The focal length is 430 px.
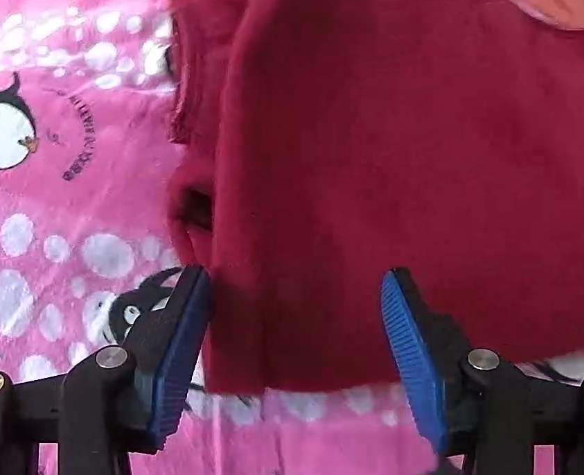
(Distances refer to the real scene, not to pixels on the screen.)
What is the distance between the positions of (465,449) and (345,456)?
9.0cm

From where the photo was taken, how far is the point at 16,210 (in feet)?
0.44

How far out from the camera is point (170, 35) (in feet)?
0.63

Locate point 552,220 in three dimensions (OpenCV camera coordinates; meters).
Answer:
(0.145, -0.005, 0.208)

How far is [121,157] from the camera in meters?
0.16

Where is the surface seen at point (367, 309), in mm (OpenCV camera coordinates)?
(27, 26, 150)

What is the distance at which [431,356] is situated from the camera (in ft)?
0.27

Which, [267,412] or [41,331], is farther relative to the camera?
[267,412]

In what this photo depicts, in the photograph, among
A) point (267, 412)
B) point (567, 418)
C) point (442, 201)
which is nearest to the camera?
point (567, 418)

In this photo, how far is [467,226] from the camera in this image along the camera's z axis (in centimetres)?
18.4

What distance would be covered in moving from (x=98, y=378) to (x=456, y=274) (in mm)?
147

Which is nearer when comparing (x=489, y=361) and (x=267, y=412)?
(x=489, y=361)

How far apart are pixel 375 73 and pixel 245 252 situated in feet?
0.38

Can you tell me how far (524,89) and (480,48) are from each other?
0.04 m

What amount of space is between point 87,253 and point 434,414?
12.4cm

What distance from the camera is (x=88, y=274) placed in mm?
139

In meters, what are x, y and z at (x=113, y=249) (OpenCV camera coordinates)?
(-0.065, 0.006, 0.148)

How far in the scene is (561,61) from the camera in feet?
0.88

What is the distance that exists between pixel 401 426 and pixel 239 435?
65mm

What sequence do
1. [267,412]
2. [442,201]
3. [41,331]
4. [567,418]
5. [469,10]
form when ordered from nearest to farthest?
[567,418] < [41,331] < [267,412] < [442,201] < [469,10]

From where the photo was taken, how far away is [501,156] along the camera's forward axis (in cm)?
20.9

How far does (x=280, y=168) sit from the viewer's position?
15.0cm

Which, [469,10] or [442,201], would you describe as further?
[469,10]
